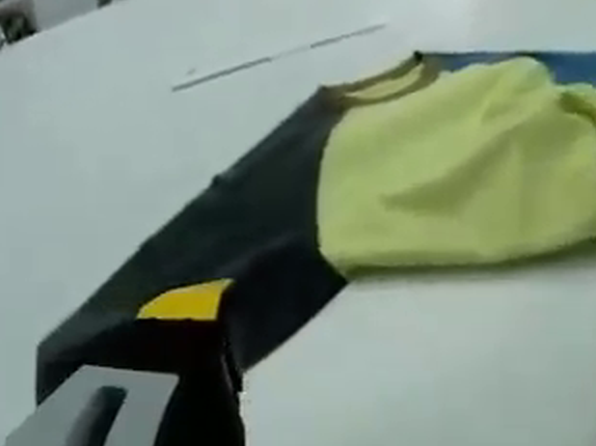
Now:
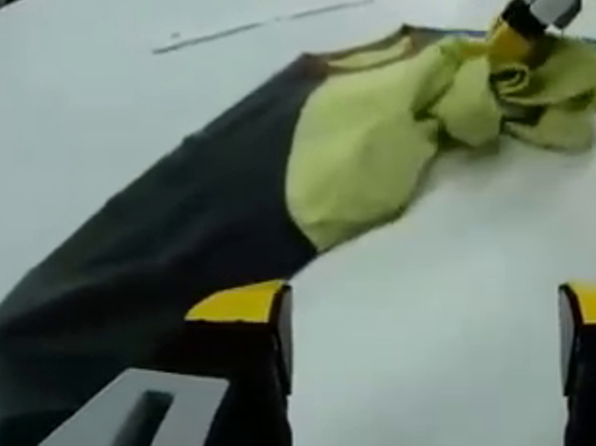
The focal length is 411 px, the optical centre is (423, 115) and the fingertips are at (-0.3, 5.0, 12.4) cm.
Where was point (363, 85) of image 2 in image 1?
[384, 117]
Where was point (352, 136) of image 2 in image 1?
[378, 168]
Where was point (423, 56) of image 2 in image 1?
[440, 83]
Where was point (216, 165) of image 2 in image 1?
[246, 205]
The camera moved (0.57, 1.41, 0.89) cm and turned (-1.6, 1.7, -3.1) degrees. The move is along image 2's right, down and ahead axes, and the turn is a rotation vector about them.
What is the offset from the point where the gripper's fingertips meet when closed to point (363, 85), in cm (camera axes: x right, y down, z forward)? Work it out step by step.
Same point in image 1: (384, 117)
Lens distortion: small
Without the rotation = (384, 117) rotated by (1.6, -1.7, 3.1) degrees = (372, 103)
Disparity in y = 103 - 85 = 18 px
Pixels from centre = 103 - 115 = -12 px
Depth = (focal length · move down - pixels from centre · move ahead) / disparity = (411 · 1.41 - (-12) · 0.89) / 18 = (579.51 - (-10.68)) / 18 = 590.19 / 18 = 32.8 cm
Right of the camera = (x - centre x) · depth / focal length = (363 - 423) · 32.8 / 411 = -4.8 cm
Down from the camera = (y - centre y) · depth / focal length = (85 - 115) · 32.8 / 411 = -2.4 cm
From the fingertips = (right, down, depth) - fingertips = (-4.8, -2.4, 32.8) - (-0.3, 5.0, 12.4) = (-4.5, -7.4, 20.4) cm
Between the fingers? no
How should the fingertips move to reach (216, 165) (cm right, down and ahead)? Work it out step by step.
Same point in image 1: (246, 205)
Lens distortion: too large to triangulate
Depth ≈ 25.5 cm
Right of the camera ≈ -14.2 cm
Down from the camera ≈ 3.4 cm
From the fingertips = (right, down, depth) - fingertips = (-14.2, 3.4, 25.5) - (-0.3, 5.0, 12.4) = (-13.9, -1.6, 13.1) cm
Between the fingers? no
